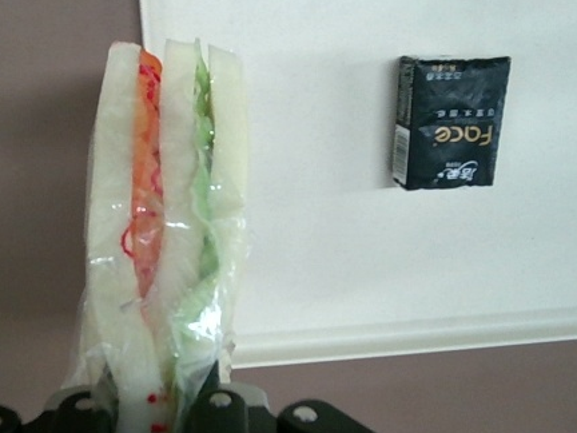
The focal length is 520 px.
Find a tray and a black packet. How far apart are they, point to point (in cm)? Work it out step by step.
Tray: at (333, 278), depth ~ 34.3 cm
Black packet: at (449, 120), depth ~ 28.6 cm
Difference across the image ~ 11.1 cm
Depth difference = 34.3 - 28.6 = 5.7 cm
Total distance = sqrt(difference across the image**2 + depth difference**2) = sqrt(11.1**2 + 5.7**2) = 12.5 cm
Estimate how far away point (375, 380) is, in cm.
37.3
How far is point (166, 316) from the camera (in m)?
0.124
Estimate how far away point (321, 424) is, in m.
0.099
